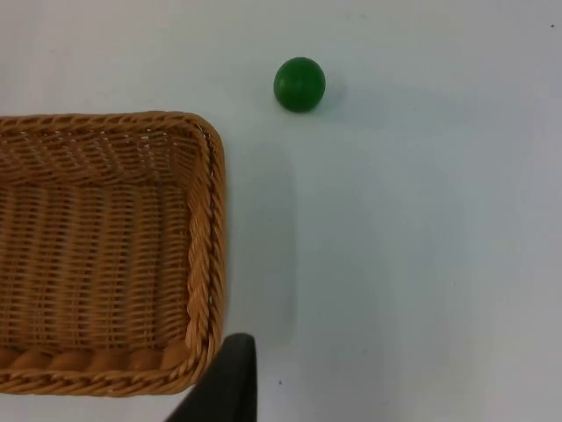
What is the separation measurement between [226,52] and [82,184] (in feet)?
0.586

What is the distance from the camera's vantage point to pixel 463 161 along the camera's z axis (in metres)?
0.443

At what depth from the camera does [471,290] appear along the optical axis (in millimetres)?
399

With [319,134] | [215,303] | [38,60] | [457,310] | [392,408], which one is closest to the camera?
[215,303]

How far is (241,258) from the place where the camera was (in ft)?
1.345

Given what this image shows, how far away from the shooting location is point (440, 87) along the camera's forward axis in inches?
18.67

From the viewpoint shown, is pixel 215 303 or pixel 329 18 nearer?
pixel 215 303

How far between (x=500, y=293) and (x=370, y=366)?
4.45 inches

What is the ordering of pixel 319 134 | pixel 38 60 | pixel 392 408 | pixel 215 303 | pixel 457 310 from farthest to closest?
pixel 38 60
pixel 319 134
pixel 457 310
pixel 392 408
pixel 215 303

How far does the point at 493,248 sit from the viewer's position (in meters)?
0.412

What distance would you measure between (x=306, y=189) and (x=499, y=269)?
159 millimetres

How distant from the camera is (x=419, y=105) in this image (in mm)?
467

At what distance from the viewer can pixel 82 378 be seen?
315 mm

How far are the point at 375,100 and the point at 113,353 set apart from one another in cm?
29.6

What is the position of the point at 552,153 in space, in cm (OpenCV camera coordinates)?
(22.5, -6.0, 44.6)

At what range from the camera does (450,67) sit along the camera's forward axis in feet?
1.585

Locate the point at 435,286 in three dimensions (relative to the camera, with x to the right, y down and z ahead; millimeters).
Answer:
(116, 45, 400)

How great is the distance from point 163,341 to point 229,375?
0.289 metres

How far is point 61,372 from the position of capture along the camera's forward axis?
31.6 cm

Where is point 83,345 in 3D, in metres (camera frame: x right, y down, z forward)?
(-0.135, 0.082, 0.371)

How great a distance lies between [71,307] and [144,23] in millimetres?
278

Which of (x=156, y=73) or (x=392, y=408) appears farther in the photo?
(x=156, y=73)

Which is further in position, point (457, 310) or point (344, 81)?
point (344, 81)
